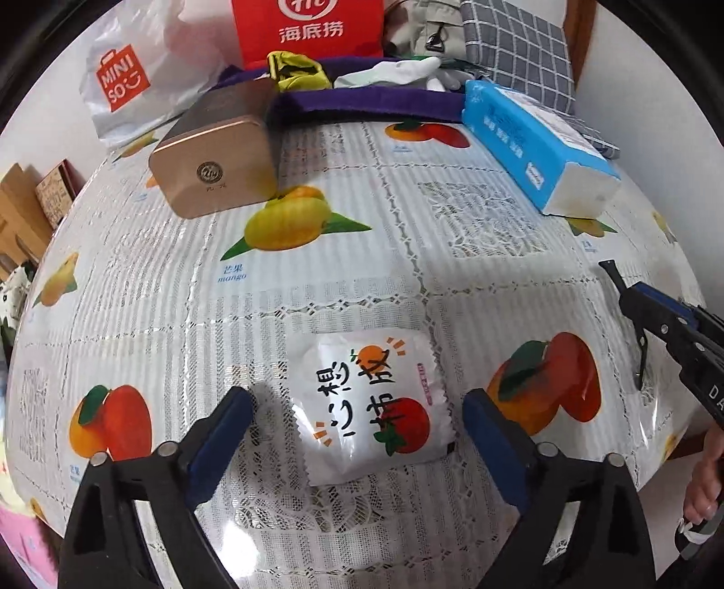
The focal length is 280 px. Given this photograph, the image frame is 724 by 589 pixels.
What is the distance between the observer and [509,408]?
0.111 m

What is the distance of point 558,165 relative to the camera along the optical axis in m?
0.133

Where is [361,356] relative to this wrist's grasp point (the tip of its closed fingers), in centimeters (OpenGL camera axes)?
(0.2, 1.7, 1.4)

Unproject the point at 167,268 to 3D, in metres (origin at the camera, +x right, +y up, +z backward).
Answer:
(-0.122, 0.029, -0.147)

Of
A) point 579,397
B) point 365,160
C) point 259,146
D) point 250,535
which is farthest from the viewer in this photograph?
point 365,160

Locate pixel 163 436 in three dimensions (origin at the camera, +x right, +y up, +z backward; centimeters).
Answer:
(-9.4, -5.9, -10.2)

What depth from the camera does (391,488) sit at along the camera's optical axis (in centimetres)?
9.7

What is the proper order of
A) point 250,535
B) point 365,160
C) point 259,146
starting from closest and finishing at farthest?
point 250,535 → point 259,146 → point 365,160

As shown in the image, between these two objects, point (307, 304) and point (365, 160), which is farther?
point (365, 160)

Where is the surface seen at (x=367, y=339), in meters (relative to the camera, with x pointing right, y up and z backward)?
(0.004, -0.011, -0.121)

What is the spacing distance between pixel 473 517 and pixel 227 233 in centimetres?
20.4

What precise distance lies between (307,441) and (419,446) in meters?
0.046

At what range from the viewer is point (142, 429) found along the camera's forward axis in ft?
0.335

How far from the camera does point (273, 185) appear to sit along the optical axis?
165mm

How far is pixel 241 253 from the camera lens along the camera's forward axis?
150mm

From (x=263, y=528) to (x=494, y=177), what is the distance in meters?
0.277

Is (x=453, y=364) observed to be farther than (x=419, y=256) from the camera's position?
No

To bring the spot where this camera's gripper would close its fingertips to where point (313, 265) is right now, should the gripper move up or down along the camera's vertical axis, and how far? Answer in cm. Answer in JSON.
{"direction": "up", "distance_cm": 6.1}

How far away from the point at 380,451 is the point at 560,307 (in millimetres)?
132

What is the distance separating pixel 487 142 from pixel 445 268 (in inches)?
6.67

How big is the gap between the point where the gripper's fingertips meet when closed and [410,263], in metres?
0.070

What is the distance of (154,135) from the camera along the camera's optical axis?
26.2cm

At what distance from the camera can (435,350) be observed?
125 millimetres

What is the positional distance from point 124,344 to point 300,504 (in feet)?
0.438

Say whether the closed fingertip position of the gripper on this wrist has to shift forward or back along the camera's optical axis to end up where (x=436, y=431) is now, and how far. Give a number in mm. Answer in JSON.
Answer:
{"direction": "back", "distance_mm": 24}

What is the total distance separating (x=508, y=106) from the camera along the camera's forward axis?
0.158 meters

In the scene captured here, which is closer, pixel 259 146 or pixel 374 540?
pixel 374 540
